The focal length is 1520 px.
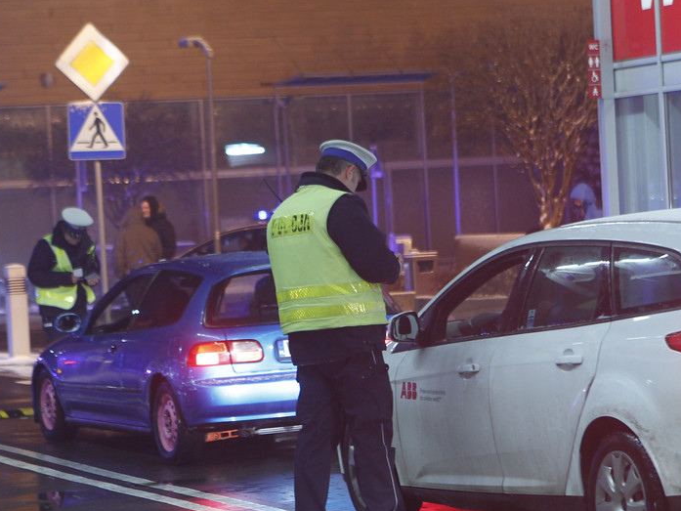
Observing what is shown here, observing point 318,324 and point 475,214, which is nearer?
point 318,324

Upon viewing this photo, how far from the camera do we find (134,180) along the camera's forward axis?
32.9 meters

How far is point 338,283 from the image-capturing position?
265 inches

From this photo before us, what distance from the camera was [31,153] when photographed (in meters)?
35.7

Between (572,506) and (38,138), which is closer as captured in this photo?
(572,506)

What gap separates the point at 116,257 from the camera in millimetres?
20237

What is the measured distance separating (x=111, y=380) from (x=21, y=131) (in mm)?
25566

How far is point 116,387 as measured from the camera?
36.1 feet

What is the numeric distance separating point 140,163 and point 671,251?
1094 inches

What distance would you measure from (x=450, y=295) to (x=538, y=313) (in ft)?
2.29

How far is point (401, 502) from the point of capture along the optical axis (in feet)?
22.6

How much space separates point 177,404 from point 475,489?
3.68m

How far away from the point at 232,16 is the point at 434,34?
197 inches

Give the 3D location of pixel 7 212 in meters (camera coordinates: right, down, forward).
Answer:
(-7.97, -1.03, 36.20)

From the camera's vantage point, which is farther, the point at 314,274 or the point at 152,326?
the point at 152,326

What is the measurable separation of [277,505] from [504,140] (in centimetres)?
2860

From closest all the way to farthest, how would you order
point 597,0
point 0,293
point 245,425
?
point 245,425, point 597,0, point 0,293

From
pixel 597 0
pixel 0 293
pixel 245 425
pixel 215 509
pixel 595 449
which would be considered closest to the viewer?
pixel 595 449

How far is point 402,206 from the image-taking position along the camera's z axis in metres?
38.3

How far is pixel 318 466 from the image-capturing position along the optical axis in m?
6.82

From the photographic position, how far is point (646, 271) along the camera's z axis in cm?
610

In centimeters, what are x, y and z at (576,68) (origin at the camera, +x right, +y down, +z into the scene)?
(515, -407, 3325)

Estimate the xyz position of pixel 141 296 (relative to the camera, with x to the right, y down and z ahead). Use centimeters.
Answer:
(-146, 30, 1114)
